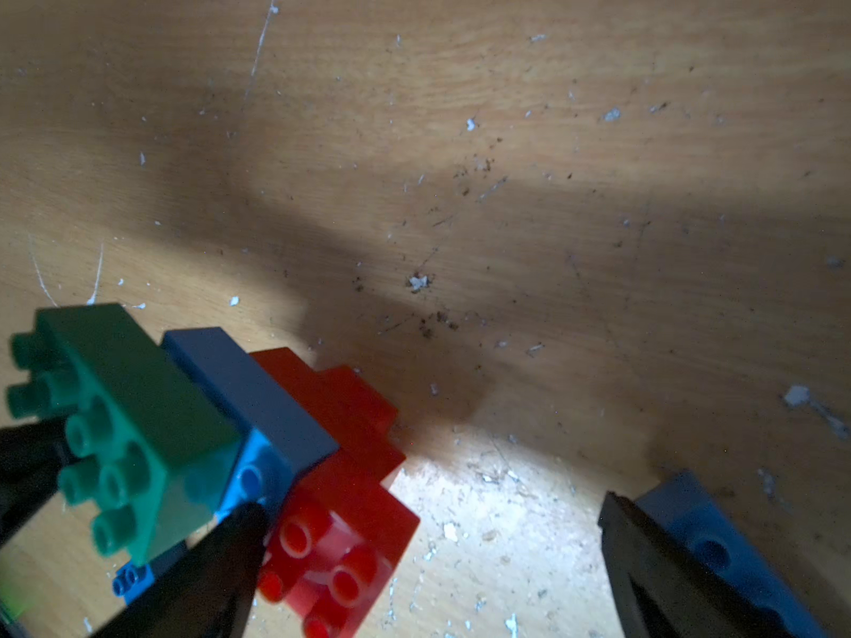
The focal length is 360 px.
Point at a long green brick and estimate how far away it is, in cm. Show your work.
Location: (154, 444)
Edge pixels: (47, 309), (194, 530)
Size in the image = √((194 - 47)² + (530 - 309)²) = 265 px
Physical size ≈ 6.2 cm
Depth = focal length × physical size / size in the image = 360 × 6.2 / 265 = 8.4 cm
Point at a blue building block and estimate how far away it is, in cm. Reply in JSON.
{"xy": [675, 503], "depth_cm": 9.2}
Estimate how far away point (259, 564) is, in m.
0.094
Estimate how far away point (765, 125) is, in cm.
9.6
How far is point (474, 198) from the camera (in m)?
0.128
